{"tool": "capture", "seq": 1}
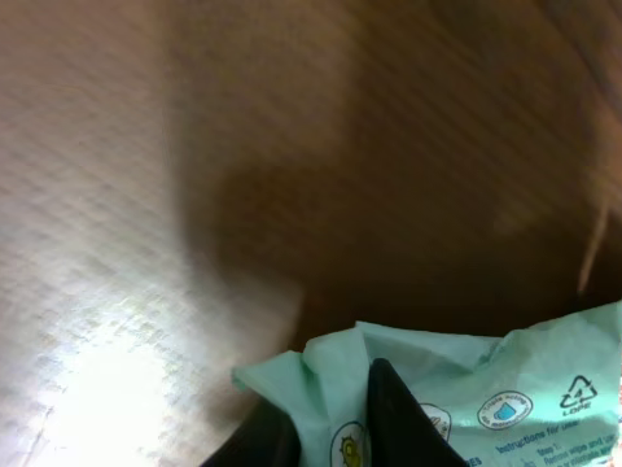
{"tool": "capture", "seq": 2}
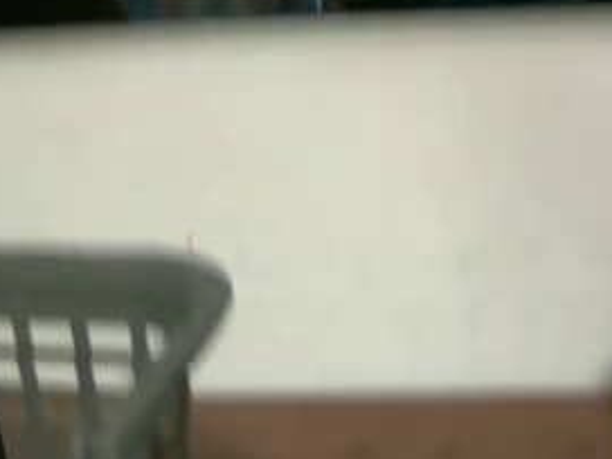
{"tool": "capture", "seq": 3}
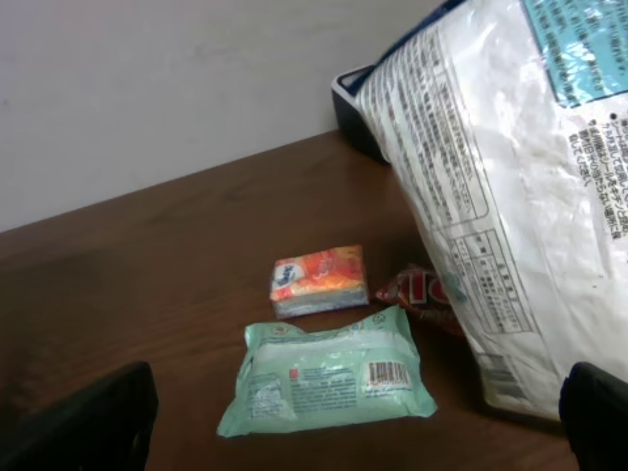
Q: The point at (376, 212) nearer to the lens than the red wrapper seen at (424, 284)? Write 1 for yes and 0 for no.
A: 0
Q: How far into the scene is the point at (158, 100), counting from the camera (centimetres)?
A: It's 54.8 centimetres away.
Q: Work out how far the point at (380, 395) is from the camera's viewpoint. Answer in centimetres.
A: It's 24.7 centimetres away.
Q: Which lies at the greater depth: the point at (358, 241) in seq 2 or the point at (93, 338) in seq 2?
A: Probably the point at (358, 241) in seq 2.
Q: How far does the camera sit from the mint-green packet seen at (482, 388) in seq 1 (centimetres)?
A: Looks like 10.3 centimetres.
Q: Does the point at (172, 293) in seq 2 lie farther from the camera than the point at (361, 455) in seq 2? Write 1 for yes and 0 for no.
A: 0
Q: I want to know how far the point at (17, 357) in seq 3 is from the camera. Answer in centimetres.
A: 37.1 centimetres, roughly.
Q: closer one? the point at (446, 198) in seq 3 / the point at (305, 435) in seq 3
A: The point at (446, 198) in seq 3 is the nearer one.
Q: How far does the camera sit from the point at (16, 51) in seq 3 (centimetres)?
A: Somewhere near 48.7 centimetres.
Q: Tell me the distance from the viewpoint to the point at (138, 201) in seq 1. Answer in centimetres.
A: It's 10.1 centimetres away.
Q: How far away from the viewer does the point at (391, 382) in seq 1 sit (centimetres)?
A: Around 7.9 centimetres.
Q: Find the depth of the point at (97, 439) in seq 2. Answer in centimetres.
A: 25.0 centimetres or so.
